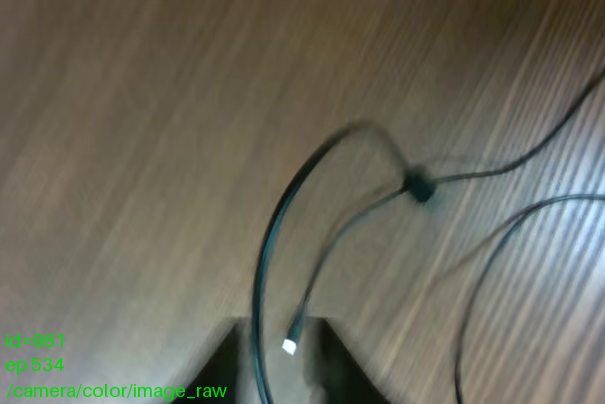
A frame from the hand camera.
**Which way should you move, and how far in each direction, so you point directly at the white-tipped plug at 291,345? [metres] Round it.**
0.01 m right; 0.16 m down

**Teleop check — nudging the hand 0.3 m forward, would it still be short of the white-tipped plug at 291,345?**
no

